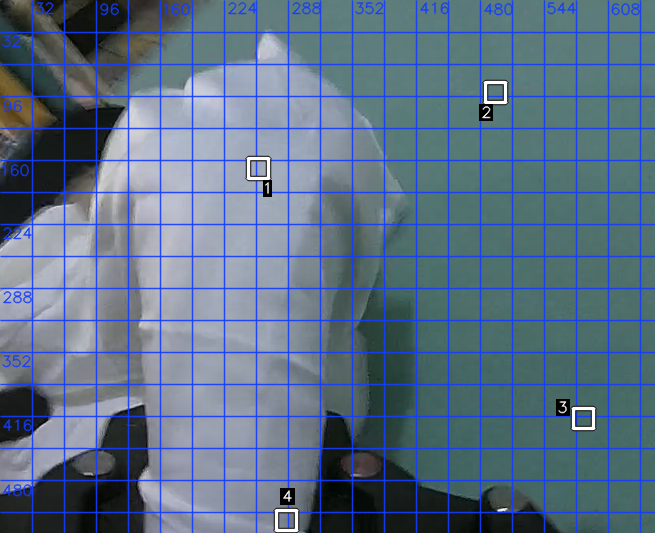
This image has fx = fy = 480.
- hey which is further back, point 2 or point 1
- point 2
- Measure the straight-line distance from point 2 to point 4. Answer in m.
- 0.222 m
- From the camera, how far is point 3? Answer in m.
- 0.115 m
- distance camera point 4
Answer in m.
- 0.064 m
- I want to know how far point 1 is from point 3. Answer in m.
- 0.107 m
